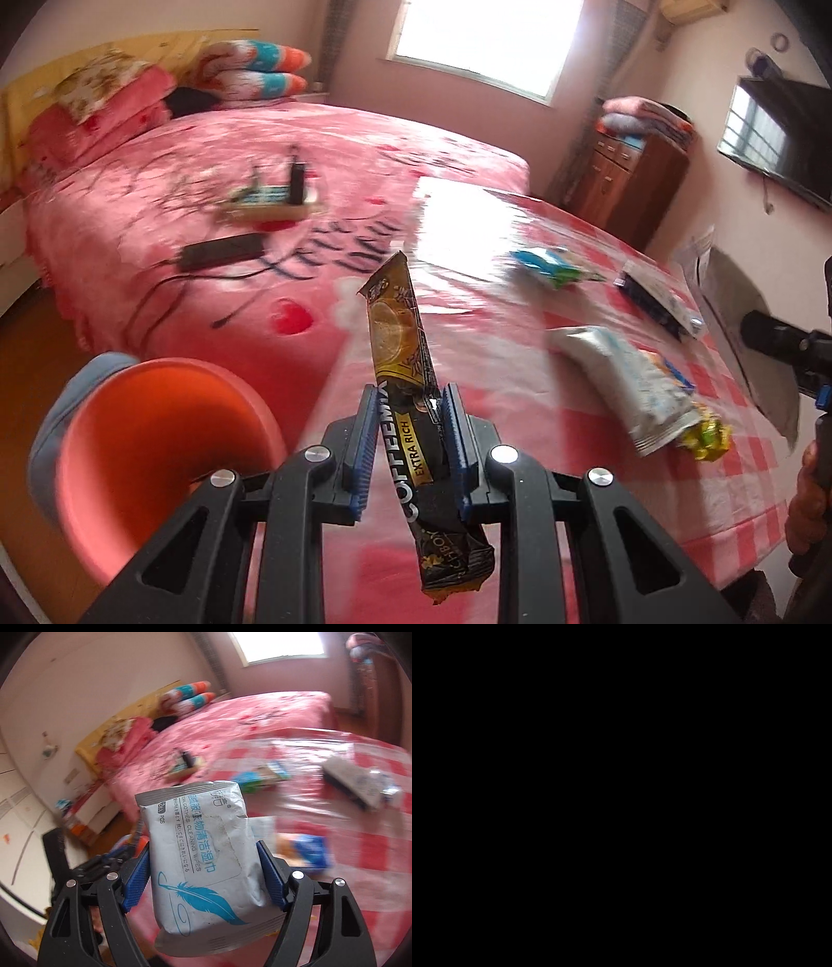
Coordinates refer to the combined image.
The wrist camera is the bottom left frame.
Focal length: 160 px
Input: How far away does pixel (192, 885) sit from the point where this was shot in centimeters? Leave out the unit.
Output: 8.4
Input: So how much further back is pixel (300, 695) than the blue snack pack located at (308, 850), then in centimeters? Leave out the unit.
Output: 81.0
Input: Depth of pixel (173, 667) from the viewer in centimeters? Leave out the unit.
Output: 190.5
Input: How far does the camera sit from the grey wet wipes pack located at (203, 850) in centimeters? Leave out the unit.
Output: 9.7
